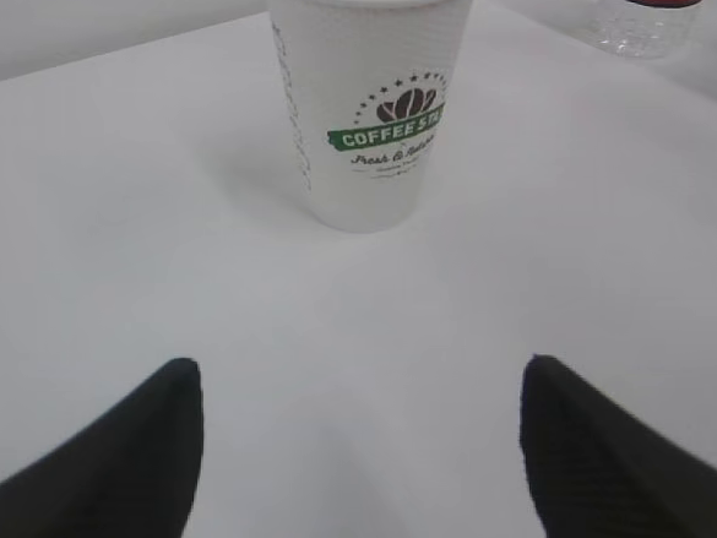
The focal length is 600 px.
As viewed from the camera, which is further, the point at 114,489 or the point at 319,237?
the point at 319,237

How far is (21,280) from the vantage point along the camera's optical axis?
0.840 feet

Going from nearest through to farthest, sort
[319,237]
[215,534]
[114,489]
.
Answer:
[114,489] → [215,534] → [319,237]

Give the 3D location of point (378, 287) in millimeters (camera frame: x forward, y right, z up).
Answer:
(258, 8, -8)

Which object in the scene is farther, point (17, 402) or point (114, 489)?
point (17, 402)

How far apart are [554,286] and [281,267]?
4.65 inches

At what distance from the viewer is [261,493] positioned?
19.5 cm

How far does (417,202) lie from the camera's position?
0.971 feet

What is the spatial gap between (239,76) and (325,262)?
176mm

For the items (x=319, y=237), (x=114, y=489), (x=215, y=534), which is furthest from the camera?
(x=319, y=237)

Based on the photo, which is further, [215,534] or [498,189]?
[498,189]

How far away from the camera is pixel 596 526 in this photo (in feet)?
0.280

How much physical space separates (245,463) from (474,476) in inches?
2.96

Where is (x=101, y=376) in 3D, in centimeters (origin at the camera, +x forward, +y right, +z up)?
(22.4, -9.5, -4.0)

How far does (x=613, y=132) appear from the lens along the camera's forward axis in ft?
1.124

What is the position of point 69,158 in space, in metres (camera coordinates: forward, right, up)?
(0.316, -0.152, 0.058)

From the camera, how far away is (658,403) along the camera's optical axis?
221mm

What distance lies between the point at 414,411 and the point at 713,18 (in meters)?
0.410

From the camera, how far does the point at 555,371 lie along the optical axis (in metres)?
0.106

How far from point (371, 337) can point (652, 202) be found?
164 mm

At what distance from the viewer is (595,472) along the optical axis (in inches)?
3.40

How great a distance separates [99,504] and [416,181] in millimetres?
217

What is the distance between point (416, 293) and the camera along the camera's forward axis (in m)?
0.256
